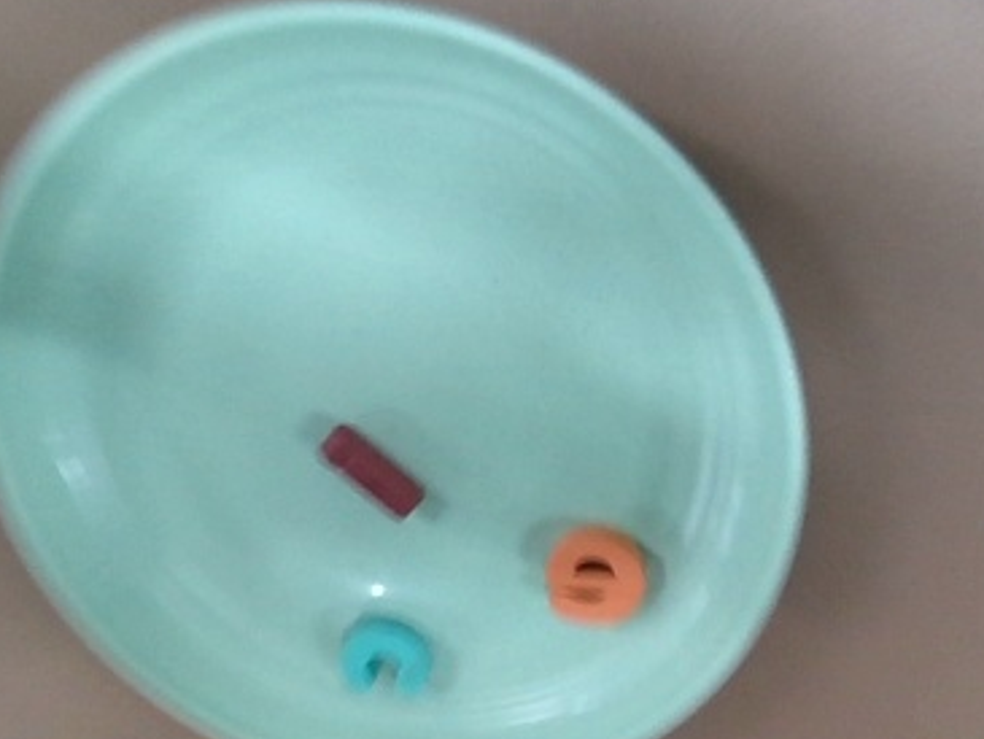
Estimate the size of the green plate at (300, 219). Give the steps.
True size ~ 20.3 cm
Edge pixels: (1, 179), (766, 617)
Size in pixels = sqrt((766 - 1)**2 + (617 - 179)**2) = 882 px
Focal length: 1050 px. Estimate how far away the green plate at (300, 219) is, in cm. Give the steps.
Distance = focal length * true size / size in pixels = 1050 * 20.3 / 882 = 24.2 cm
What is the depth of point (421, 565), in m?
0.284
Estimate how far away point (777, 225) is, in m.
0.235
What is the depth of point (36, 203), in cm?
23.5
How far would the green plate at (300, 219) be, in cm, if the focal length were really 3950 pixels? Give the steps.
Distance = focal length * true size / size in pixels = 3950 * 20.3 / 882 = 90.9 cm
